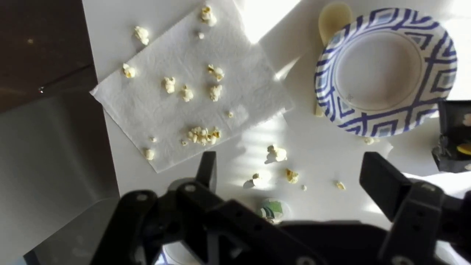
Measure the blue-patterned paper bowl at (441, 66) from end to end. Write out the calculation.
Physical span ~ 15.0 cm
Opposite edges: (347, 24), (423, 122)
Apparent span = sqrt((423 - 347)**2 + (122 - 24)**2) = 124 px
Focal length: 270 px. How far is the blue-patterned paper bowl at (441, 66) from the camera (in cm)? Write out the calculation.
Distance from the camera = focal length * physical span / apparent span = 270 * 15.0 / 124 = 32.7 cm
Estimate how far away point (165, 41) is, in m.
0.384
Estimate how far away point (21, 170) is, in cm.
80.5
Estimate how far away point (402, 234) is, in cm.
8.0
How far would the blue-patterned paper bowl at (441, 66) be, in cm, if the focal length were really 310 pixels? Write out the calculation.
Distance from the camera = focal length * physical span / apparent span = 310 * 15.0 / 124 = 37.5 cm
